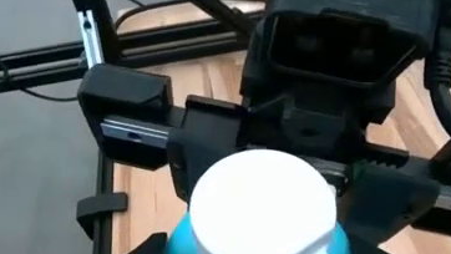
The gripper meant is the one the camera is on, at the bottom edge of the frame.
TCP vertical move in camera frame for the white cap located at 263,222: up
